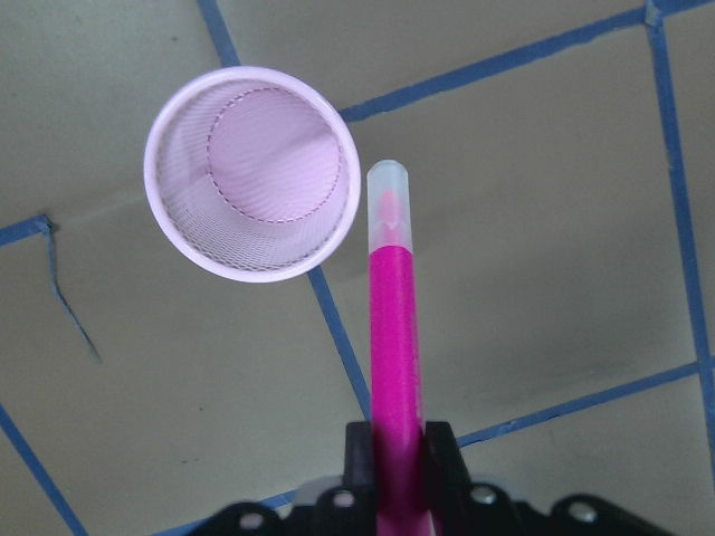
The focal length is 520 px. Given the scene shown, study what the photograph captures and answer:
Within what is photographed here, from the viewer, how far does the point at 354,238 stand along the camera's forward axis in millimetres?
329

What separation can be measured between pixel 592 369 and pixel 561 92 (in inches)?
7.56

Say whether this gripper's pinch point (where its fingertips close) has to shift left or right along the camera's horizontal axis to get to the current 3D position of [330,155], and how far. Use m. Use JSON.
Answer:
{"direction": "left", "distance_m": 0.029}

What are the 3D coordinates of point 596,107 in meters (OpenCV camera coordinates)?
(0.142, -0.097, 0.313)

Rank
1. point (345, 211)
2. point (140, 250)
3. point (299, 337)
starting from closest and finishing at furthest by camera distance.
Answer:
1. point (345, 211)
2. point (140, 250)
3. point (299, 337)

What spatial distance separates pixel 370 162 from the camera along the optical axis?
1.033 feet

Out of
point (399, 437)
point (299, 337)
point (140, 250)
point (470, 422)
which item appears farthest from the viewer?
point (470, 422)

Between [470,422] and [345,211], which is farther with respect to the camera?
[470,422]

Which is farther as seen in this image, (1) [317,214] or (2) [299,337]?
(2) [299,337]

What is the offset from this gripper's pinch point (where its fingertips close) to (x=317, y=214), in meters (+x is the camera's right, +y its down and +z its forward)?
(-0.036, -0.088, 0.134)

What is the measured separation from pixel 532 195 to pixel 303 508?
0.861 feet

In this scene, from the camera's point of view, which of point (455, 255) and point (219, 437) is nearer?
point (455, 255)

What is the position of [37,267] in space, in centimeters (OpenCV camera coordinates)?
(-20.2, 0.0, 32.4)

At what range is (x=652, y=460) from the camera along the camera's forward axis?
39.8 centimetres

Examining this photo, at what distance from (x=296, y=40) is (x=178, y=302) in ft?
0.579

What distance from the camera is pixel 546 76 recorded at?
306 mm

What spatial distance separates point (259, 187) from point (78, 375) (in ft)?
0.597

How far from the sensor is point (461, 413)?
375 mm

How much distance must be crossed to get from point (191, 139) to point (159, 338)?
0.150 m

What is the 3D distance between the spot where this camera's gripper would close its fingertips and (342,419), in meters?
0.218

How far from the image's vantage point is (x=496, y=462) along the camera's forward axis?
1.280ft

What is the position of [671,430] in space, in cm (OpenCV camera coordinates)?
(23.5, 12.2, 39.0)

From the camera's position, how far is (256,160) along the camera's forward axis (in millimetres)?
302

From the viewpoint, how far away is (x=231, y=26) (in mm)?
287

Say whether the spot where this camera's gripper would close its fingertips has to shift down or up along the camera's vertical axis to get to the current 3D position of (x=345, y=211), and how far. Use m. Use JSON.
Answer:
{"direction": "up", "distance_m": 0.082}

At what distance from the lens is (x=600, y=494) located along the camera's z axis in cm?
40.5

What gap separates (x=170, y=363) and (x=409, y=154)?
0.209 m
